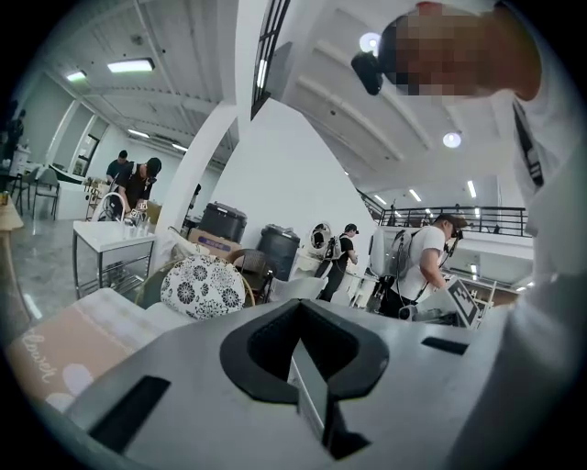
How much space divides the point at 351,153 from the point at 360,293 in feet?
18.429

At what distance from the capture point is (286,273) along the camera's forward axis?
74.40 inches

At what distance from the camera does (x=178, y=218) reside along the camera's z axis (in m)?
1.300

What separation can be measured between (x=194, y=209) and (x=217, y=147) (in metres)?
1.938

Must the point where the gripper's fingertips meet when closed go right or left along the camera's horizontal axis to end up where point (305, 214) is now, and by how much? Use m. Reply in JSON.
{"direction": "right", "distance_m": 0.184}

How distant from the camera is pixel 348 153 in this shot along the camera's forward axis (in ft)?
18.002

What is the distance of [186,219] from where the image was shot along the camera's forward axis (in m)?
2.346

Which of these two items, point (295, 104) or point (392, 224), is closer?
point (295, 104)

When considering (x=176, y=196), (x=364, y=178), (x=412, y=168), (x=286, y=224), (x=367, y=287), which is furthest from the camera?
(x=364, y=178)

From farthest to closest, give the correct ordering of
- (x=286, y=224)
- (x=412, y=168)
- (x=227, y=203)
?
(x=412, y=168) → (x=286, y=224) → (x=227, y=203)

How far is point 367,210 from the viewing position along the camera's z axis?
3196 mm

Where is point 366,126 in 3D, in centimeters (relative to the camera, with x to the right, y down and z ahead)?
(249.6, -379.1, 388.2)

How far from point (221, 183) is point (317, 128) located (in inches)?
188.03

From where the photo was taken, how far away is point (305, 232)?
8.746ft

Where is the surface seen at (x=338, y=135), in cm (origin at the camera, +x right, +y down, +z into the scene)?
(172.6, -393.2, 477.5)

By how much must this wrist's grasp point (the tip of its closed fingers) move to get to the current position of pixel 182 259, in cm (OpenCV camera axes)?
(-57.6, 7.8, 46.3)

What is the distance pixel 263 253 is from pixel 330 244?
131.5 cm

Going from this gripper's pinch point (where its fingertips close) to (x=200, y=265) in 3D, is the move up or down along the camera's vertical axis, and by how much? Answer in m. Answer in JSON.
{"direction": "down", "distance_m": 0.110}

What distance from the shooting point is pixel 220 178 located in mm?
2115

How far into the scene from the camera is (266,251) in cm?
178.6

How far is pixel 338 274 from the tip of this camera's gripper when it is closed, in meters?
2.391

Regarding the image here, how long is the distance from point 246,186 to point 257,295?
5.896 ft

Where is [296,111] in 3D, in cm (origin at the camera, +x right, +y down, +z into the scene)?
(1.6, -262.8, 243.0)

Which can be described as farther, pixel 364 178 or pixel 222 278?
pixel 364 178

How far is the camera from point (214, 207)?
1530mm

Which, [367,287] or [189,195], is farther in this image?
[367,287]

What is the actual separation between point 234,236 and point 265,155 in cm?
160.8
